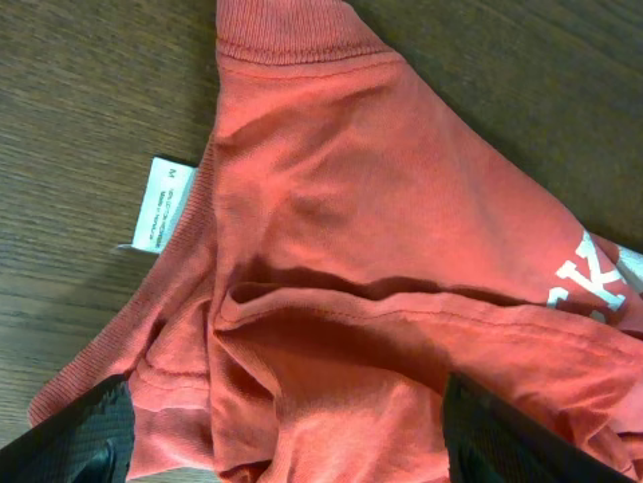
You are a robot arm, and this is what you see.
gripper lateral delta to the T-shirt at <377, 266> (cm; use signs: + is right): +3.3
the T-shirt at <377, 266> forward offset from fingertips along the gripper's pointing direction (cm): 7.4
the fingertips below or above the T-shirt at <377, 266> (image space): below
